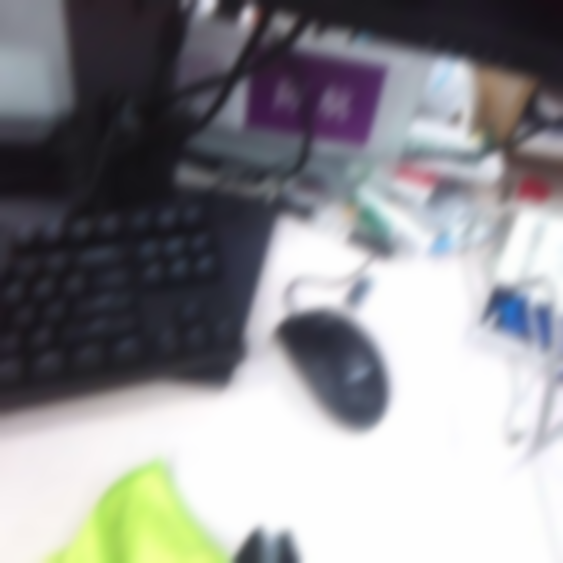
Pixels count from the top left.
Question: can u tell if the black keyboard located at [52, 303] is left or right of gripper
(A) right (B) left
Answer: B

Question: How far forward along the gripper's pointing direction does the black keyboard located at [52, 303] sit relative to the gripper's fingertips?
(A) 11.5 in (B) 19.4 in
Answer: A

